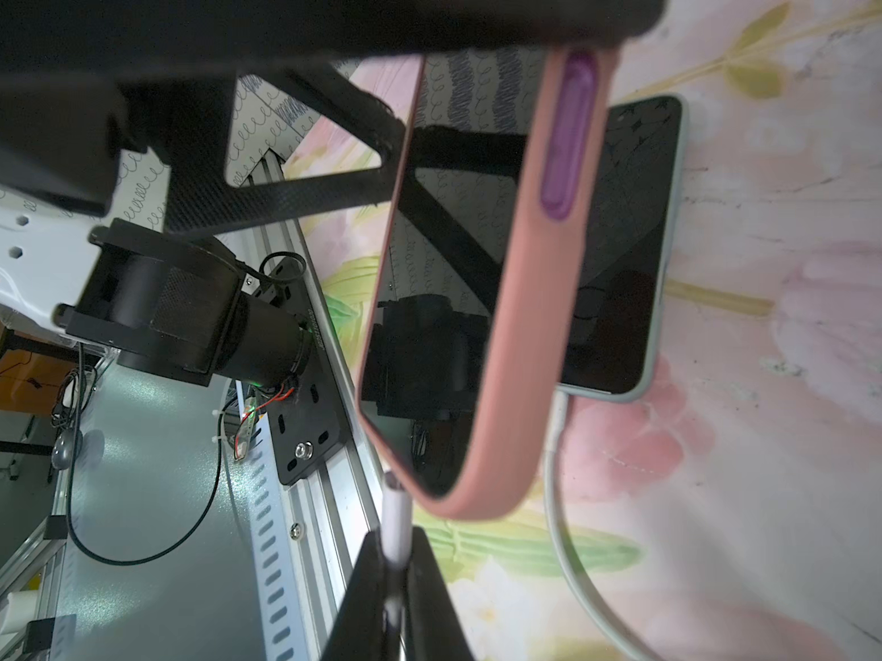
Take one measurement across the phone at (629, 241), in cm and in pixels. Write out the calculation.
Actual span ~ 15.3 cm
Edges: (602, 399), (655, 96)
Apparent span = sqrt((655 - 602)**2 + (399 - 96)**2) = 308 px
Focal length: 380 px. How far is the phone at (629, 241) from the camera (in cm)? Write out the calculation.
Distance = focal length * actual span / apparent span = 380 * 15.3 / 308 = 18.9 cm
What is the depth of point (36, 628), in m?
0.456
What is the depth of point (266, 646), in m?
0.259
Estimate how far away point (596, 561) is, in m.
0.164
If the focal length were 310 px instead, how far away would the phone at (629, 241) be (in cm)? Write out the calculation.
Distance = focal length * actual span / apparent span = 310 * 15.3 / 308 = 15.4 cm
